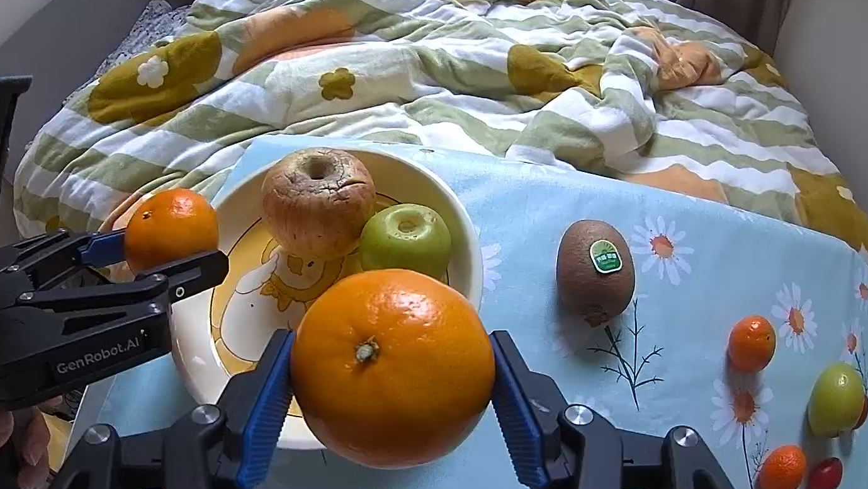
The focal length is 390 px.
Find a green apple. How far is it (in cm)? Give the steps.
Location: (406, 235)
Endpoints: (361, 234), (451, 244)
Span in the image = sqrt((451 - 361)^2 + (244 - 234)^2) = 91 px
Real span: about 4.8 cm
Depth = focal length * real span / span in the image = 390 * 4.8 / 91 = 20.6 cm
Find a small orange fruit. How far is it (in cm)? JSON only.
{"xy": [393, 369], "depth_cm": 8.8}
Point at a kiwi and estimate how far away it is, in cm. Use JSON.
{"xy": [595, 276], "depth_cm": 18.8}
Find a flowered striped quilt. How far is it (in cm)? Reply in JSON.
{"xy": [466, 48], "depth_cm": 61.0}
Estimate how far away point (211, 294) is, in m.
0.250
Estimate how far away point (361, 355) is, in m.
0.089
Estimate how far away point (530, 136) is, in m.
0.439
